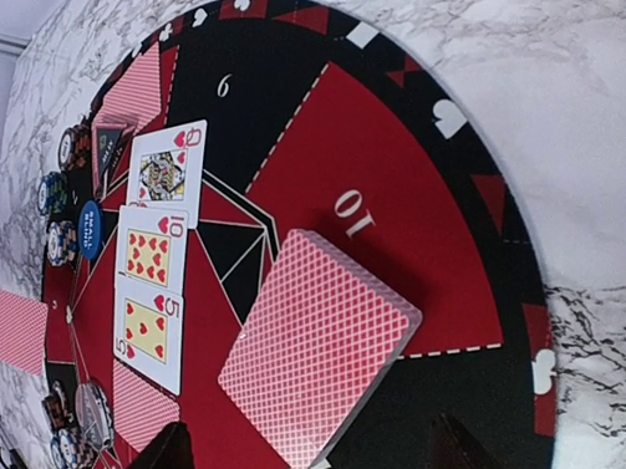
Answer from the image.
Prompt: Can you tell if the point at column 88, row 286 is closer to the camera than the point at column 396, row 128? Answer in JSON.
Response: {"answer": false}

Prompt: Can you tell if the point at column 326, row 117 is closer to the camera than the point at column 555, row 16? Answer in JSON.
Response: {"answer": false}

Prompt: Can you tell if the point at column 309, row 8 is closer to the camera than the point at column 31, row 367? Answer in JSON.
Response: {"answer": true}

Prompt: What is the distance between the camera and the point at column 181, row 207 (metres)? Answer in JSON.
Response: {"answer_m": 0.245}

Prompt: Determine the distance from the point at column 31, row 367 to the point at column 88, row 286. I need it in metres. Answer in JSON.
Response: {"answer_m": 0.088}

